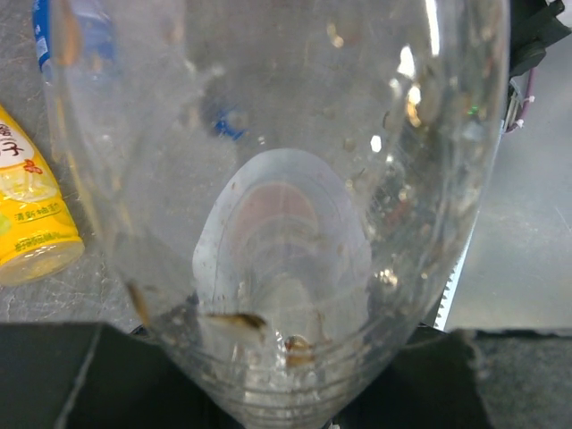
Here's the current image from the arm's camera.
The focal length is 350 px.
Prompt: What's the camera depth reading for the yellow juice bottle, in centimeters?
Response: 27.5 cm

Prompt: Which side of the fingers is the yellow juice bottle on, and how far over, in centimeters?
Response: 19.6 cm to the left

